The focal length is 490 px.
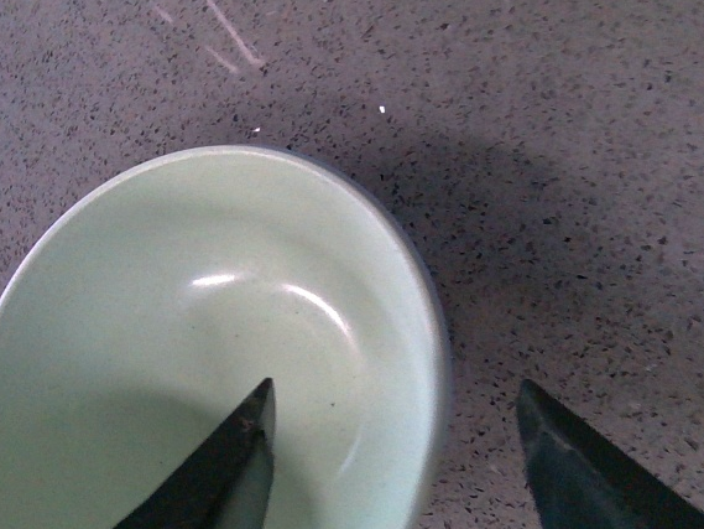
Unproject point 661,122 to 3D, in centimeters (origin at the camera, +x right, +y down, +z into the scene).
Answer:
(10.3, -4.8, 16.6)

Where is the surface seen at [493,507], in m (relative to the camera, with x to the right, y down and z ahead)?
(0.049, 0.084, 0.168)

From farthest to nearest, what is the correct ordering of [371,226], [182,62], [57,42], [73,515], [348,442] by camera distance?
[57,42] → [182,62] → [348,442] → [73,515] → [371,226]

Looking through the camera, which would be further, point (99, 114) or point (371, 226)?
point (99, 114)

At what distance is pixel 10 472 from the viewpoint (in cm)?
14.7

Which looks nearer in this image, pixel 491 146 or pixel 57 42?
pixel 491 146

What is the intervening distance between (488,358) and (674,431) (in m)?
0.06

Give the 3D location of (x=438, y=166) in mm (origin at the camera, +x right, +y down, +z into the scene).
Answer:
(32, -37, 186)

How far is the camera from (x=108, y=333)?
0.17 m

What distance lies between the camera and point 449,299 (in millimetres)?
180

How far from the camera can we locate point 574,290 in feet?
0.55

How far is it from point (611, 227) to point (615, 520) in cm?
12.0

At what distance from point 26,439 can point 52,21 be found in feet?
0.70

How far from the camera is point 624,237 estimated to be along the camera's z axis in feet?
0.54

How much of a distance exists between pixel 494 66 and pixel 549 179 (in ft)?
0.16

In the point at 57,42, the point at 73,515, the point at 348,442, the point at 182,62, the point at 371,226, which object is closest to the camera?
the point at 371,226

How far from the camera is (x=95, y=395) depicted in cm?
17.2

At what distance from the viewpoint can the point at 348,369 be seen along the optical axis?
0.608ft

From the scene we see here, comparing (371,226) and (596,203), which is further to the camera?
(596,203)

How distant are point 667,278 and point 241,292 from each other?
151 millimetres

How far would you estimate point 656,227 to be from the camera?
0.16 m

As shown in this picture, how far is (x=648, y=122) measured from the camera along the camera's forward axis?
16.7 cm

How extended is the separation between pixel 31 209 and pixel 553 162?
24.3cm
